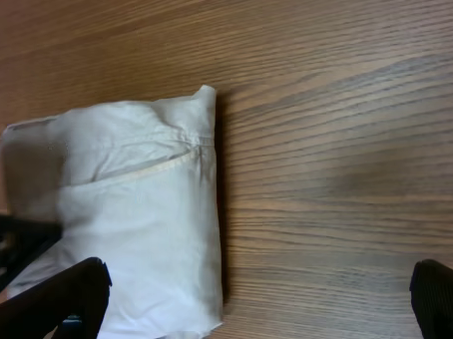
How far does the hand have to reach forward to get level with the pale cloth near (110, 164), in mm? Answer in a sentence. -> Along where the gripper points, the separation between its tips and the pale cloth near (110, 164) is 206 mm.
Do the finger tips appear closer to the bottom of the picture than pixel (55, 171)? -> Yes.
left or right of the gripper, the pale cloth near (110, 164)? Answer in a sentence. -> Measured against the claw, the pale cloth near (110, 164) lies left.
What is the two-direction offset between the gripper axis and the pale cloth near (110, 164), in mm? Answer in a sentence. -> It's 144 mm to the left and 62 mm down in the gripper's frame.
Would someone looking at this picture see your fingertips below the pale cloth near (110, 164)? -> Yes.
